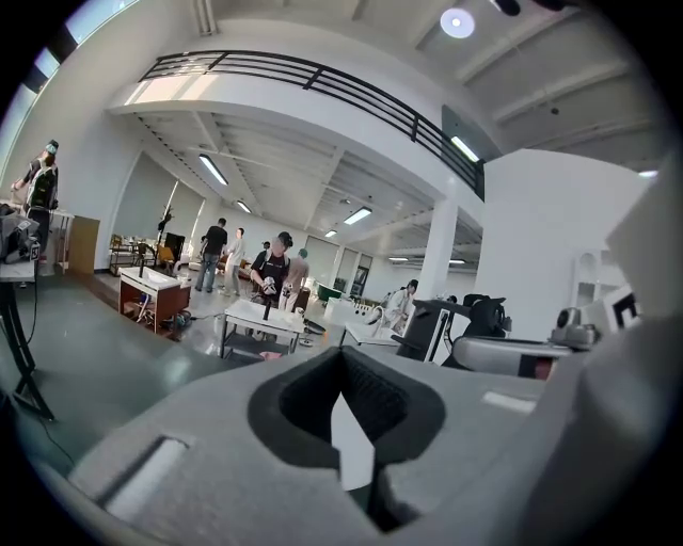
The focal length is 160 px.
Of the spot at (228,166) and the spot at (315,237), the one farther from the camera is the spot at (315,237).
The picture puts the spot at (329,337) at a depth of three hundred fourteen centimetres.
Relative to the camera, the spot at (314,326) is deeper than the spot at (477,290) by one hundred thirty-three centimetres.
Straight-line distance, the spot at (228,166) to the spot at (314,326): three hundred ninety-two centimetres.
